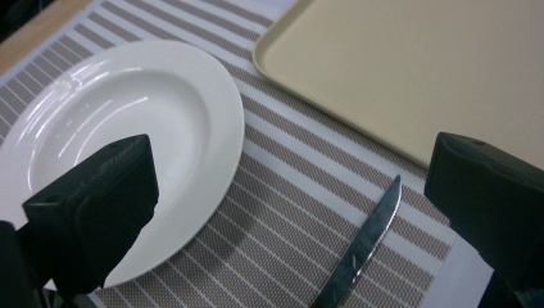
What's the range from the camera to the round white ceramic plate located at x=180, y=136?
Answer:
approximately 242 millimetres
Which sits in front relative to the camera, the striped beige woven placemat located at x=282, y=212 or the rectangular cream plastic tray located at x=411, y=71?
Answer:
the striped beige woven placemat
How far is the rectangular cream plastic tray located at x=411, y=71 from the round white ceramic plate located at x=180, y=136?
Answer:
approximately 209 millimetres
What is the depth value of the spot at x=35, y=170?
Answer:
approximately 227 millimetres
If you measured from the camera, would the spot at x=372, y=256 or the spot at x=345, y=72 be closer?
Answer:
the spot at x=372, y=256
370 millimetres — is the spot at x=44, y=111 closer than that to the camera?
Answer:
yes
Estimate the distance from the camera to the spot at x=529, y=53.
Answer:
approximately 233 millimetres
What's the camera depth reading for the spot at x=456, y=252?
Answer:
approximately 180 millimetres
